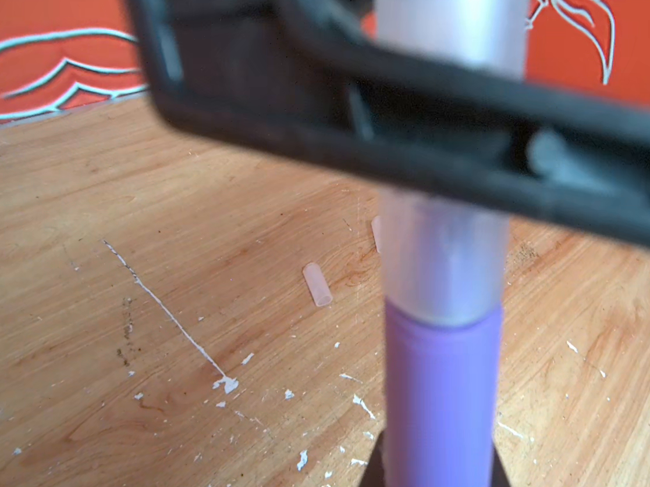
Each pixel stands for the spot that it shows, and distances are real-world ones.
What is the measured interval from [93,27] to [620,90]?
69.5 cm

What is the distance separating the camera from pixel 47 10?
0.479 m

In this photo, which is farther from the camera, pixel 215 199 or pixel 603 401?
pixel 215 199

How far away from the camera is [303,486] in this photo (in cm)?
28.3

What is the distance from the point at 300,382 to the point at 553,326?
0.239 metres

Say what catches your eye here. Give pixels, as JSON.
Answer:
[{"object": "translucent pen cap", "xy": [447, 252]}, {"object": "purple pen", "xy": [437, 404]}]

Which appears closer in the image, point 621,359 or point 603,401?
point 603,401

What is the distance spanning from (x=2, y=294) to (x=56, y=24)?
278 millimetres

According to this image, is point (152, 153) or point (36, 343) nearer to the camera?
point (36, 343)

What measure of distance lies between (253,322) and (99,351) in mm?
105

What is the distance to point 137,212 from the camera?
428mm

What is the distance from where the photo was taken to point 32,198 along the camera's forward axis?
1.436 ft

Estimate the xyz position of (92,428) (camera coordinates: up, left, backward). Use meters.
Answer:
(-0.113, 0.146, -0.313)

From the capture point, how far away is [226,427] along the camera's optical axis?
1.012 feet

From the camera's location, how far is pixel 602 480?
10.50 inches

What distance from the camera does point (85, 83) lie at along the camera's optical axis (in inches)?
21.21

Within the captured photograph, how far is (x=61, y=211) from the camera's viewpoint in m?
0.429

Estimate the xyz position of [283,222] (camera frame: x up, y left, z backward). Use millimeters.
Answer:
(21, 37, -422)
